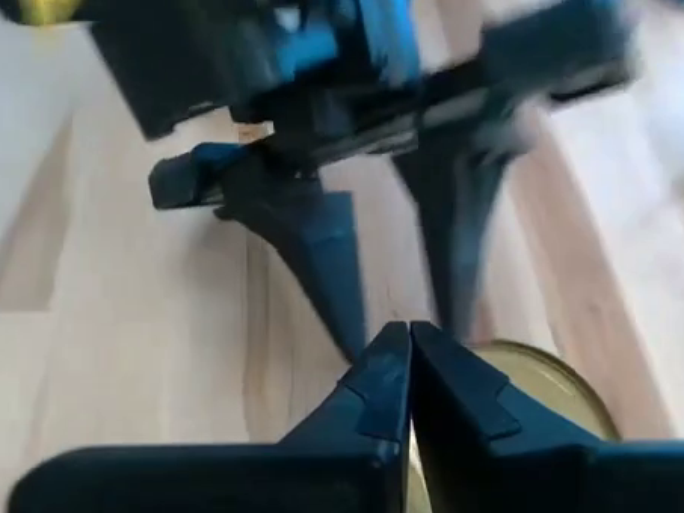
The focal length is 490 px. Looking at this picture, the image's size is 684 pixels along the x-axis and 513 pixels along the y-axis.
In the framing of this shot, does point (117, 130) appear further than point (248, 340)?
Yes

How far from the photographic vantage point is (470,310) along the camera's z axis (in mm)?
179

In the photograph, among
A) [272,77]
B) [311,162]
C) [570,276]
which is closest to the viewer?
[272,77]

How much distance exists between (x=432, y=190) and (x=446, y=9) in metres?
0.25

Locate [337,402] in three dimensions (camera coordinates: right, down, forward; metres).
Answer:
(-0.001, 0.020, 0.069)

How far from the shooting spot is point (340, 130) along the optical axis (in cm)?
16.4

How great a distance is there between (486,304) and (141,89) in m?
0.17

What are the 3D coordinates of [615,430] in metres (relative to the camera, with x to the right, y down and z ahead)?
(0.118, 0.075, 0.205)

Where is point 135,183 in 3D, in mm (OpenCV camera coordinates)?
(-104, -37, 253)

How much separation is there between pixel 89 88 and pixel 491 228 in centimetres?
23.7

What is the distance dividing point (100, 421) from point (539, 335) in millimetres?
192

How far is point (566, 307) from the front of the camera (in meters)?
0.23

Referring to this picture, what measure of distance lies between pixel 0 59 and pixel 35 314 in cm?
16.9

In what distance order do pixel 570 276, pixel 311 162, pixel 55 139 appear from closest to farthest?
pixel 311 162, pixel 570 276, pixel 55 139

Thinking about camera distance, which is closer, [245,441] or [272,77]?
[272,77]

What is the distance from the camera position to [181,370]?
208mm

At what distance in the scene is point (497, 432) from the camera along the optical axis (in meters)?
0.06

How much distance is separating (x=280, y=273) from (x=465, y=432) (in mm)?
175

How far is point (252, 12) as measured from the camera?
107mm

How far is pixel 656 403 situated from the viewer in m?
0.21

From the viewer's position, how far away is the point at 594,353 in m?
0.22

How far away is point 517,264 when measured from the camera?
0.801ft

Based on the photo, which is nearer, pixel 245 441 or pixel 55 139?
pixel 245 441
